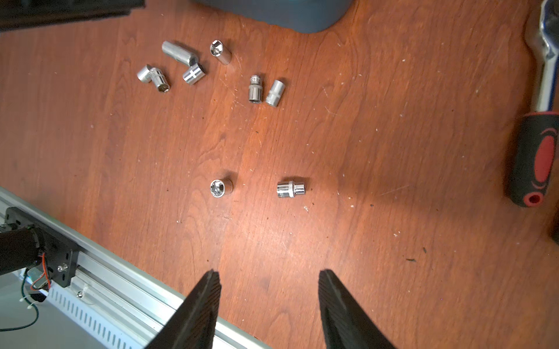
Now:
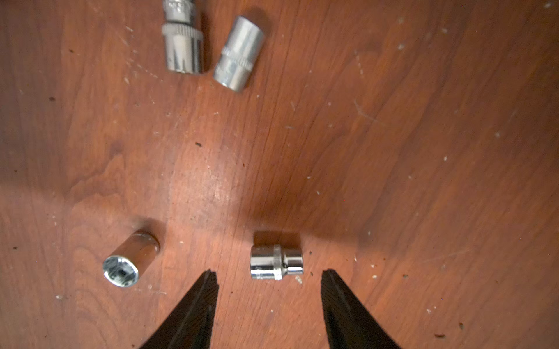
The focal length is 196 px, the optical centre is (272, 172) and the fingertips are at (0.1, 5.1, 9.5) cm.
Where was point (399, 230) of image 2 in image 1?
[361, 172]
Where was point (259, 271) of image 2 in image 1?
[281, 191]
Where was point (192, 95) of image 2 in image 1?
[256, 111]
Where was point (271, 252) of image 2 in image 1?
[287, 182]
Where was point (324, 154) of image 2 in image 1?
[314, 132]
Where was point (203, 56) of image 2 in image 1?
[262, 95]
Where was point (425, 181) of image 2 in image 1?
[369, 142]
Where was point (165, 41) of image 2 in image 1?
[249, 90]
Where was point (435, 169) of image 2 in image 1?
[373, 136]
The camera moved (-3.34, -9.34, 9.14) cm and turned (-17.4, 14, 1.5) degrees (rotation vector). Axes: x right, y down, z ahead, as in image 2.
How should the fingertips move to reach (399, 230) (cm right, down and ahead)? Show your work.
Match in image 1: (361, 172)
Lens distortion: small
With the camera's turn undone = (361, 172) rotated by (17.4, -14, -1.5) degrees = (310, 111)
Disparity in y = 111 - 230 = -119 px
Pixels from centre = 111 - 172 = -61 px
Depth = (focal length * move down - pixels from centre * move ahead) / disparity = (196 * (-9.34) - (-61) * 9.14) / (-119) = (-1830.64 - (-557.54)) / (-119) = -1273.1 / (-119) = 10.7 cm
Right of the camera ~ 7.0 cm
Down from the camera ~ 2.9 cm
From the fingertips = (right, down, depth) - fingertips = (7.0, 2.9, 10.7) - (0.1, 5.1, 9.5) = (6.9, -2.2, 1.2) cm
Between the fingers? no
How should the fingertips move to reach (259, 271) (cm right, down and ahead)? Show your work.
Match in image 1: (281, 191)
Lens distortion: small
With the camera's turn undone = (281, 191) rotated by (17.4, -14, -1.5) degrees = (232, 131)
Disparity in y = 131 - 271 = -140 px
Pixels from centre = 131 - 172 = -41 px
Depth = (focal length * move down - pixels from centre * move ahead) / disparity = (196 * (-9.34) - (-41) * 9.14) / (-140) = (-1830.64 - (-374.74)) / (-140) = -1455.9 / (-140) = 10.4 cm
Right of the camera ~ -0.7 cm
Down from the camera ~ 4.9 cm
From the fingertips = (right, down, depth) - fingertips = (-0.7, 4.9, 10.4) - (0.1, 5.1, 9.5) = (-0.8, -0.2, 0.9) cm
Between the fingers? maybe
